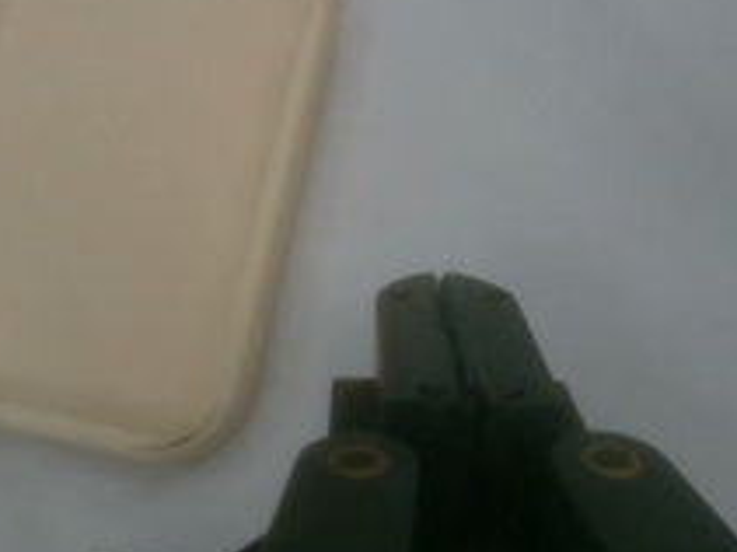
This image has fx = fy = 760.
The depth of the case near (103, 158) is 15.6 cm.
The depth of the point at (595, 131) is 14.5 cm.
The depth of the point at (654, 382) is 13.3 cm.
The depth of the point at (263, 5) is 16.0 cm.
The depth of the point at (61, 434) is 13.9 cm.
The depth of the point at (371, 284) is 14.3 cm.
